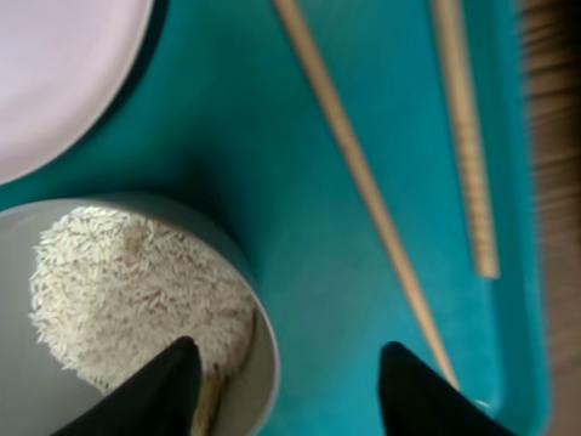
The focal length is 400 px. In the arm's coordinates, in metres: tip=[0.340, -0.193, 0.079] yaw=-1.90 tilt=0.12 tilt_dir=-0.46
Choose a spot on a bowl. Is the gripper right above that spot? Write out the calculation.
Bowl: at (3, 383)
Spot straight below the gripper: (286, 235)
Error right in the image: about -0.110 m
Error up in the image: about -0.049 m
Image right, in the arm's axes = (cos(yaw), sin(yaw)) = (cos(-1.90), sin(-1.90)) = (-0.323, -0.946)
Image up, in the arm's axes = (-sin(yaw), cos(yaw)) = (0.946, -0.323)
Move = error right * image right + error up * image up = -0.110 * (-0.323, -0.946) + (-0.049) * (0.946, -0.323) = (-0.011, 0.120) m
Goal = tip + move = (0.340, -0.193) + (-0.011, 0.120) = (0.329, -0.073) m
Length of the move = sqrt((-0.011)^2 + 0.120^2) = 0.121 m
Lined up (within 0.02 m)? 0.121 >= 0.02, so no
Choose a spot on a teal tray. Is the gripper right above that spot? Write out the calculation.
Teal tray: at (210, 136)
Spot straight below the gripper: (286, 235)
Error right in the image: about -0.030 m
Error up in the image: about 0.042 m
Image right, in the arm's axes = (cos(yaw), sin(yaw)) = (cos(-1.90), sin(-1.90)) = (-0.323, -0.946)
Image up, in the arm's axes = (-sin(yaw), cos(yaw)) = (0.946, -0.323)
Move = error right * image right + error up * image up = -0.030 * (-0.323, -0.946) + 0.042 * (0.946, -0.323) = (0.049, 0.015) m
Goal = tip + move = (0.340, -0.193) + (0.049, 0.015) = (0.389, -0.178) m
Length of the move = sqrt(0.049^2 + 0.015^2) = 0.051 m
Lined up (within 0.02 m)? 0.051 >= 0.02, so no
